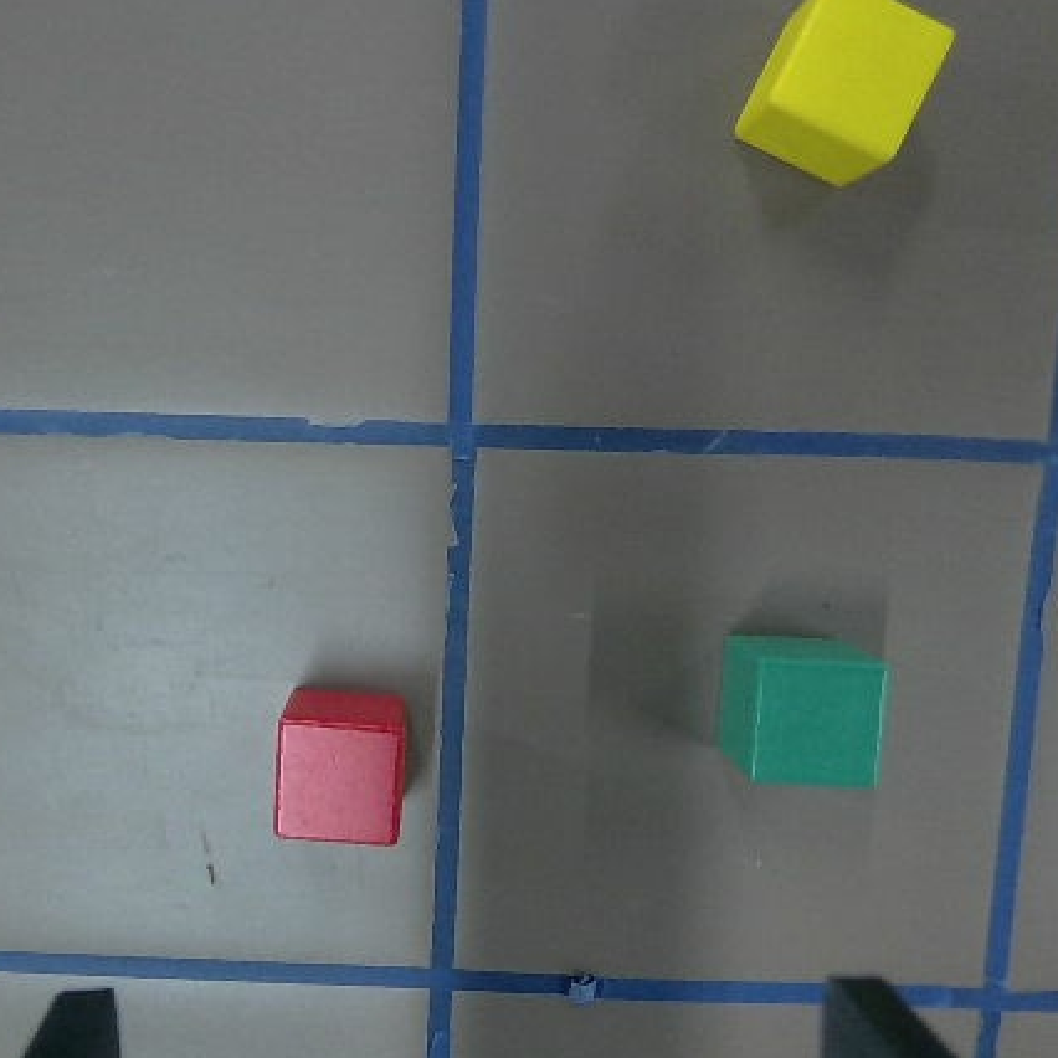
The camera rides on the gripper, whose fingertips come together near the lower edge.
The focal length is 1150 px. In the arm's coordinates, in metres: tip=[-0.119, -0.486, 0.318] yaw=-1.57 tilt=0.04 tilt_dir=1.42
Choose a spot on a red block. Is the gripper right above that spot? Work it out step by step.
Red block: pixel (341, 738)
Spot straight below the gripper: (439, 648)
Error right in the picture ~ -0.039 m
Error up in the picture ~ -0.027 m
Picture right, in the arm's axes = (cos(yaw), sin(yaw)) = (cos(-1.57), sin(-1.57)) = (0.001, -1.000)
Picture up, in the arm's axes = (-sin(yaw), cos(yaw)) = (1.000, 0.001)
Move = error right * picture right + error up * picture up = -0.039 * (0.001, -1.000) + (-0.027) * (1.000, 0.001) = (-0.027, 0.039) m
New position = tip + move = (-0.119, -0.486) + (-0.027, 0.039) = (-0.146, -0.447) m
Distance to move = sqrt((-0.027)**2 + 0.039**2) = 0.047 m
Lined up (within 0.02 m)? 0.047 >= 0.02, so no
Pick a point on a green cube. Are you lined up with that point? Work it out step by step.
Green cube: pixel (803, 696)
Spot straight below the gripper: (439, 648)
Error right in the picture ~ 0.136 m
Error up in the picture ~ -0.013 m
Picture right, in the arm's axes = (cos(yaw), sin(yaw)) = (cos(-1.57), sin(-1.57)) = (0.001, -1.000)
Picture up, in the arm's axes = (-sin(yaw), cos(yaw)) = (1.000, 0.001)
Move = error right * picture right + error up * picture up = 0.136 * (0.001, -1.000) + (-0.013) * (1.000, 0.001) = (-0.013, -0.136) m
New position = tip + move = (-0.119, -0.486) + (-0.013, -0.136) = (-0.132, -0.622) m
Distance to move = sqrt((-0.013)**2 + (-0.136)**2) = 0.137 m
Lined up (within 0.02 m)? 0.137 >= 0.02, so no
